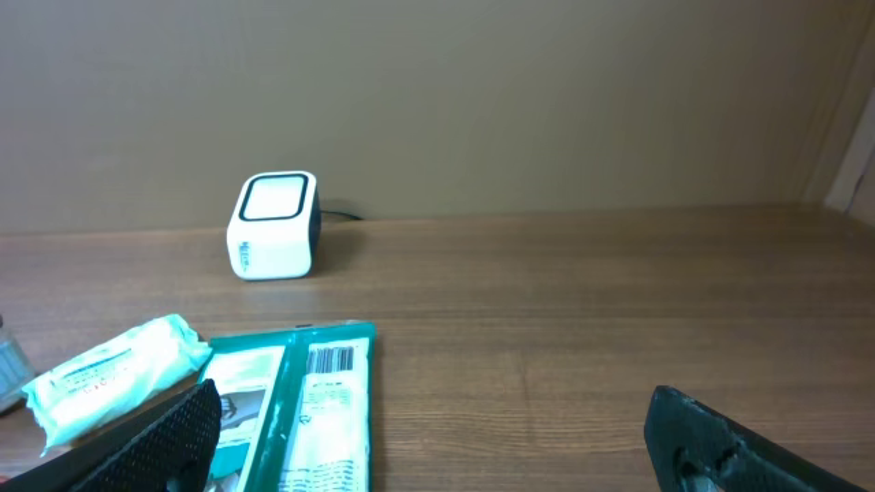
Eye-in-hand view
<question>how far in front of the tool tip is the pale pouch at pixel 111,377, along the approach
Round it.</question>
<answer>roughly 18 cm</answer>
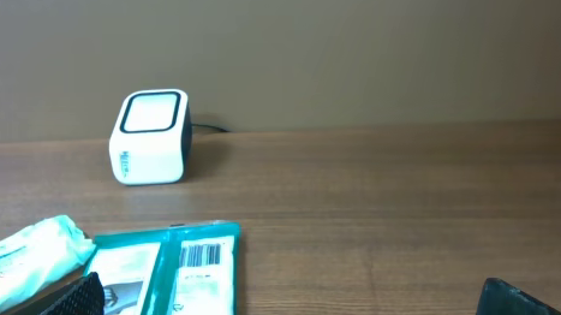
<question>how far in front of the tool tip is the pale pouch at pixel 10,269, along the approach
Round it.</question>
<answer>roughly 18 cm</answer>
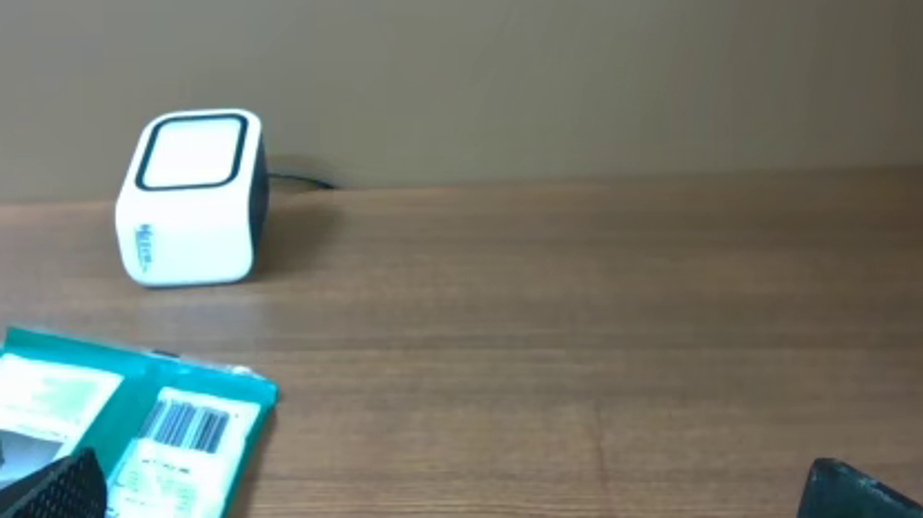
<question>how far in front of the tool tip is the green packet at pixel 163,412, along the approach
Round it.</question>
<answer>roughly 20 cm</answer>
